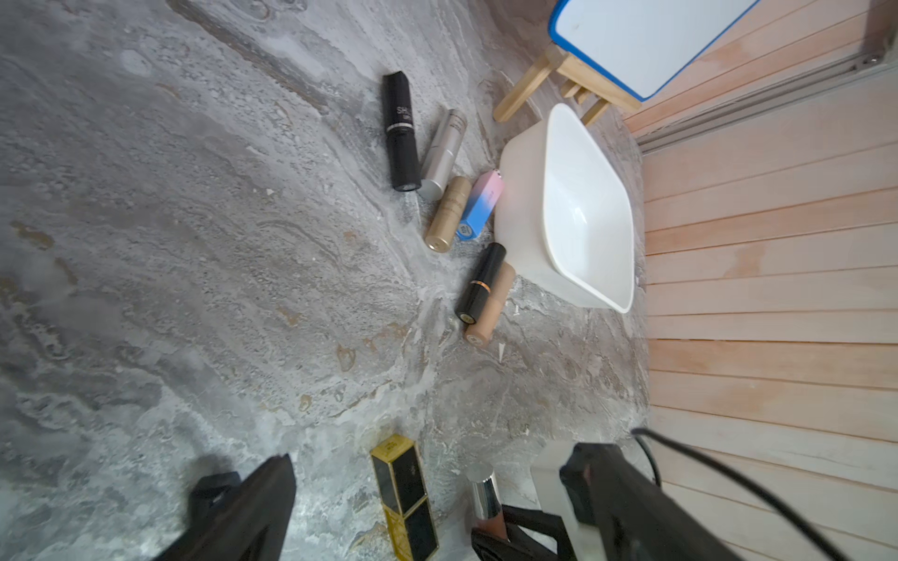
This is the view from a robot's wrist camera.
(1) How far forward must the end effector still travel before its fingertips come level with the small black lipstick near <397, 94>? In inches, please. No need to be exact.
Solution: 8 in
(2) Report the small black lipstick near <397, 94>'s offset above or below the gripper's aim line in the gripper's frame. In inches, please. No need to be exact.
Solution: 4 in up
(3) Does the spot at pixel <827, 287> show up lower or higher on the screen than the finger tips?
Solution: higher
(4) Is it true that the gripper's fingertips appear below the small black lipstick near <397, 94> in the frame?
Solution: yes
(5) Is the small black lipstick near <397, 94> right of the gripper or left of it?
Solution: left
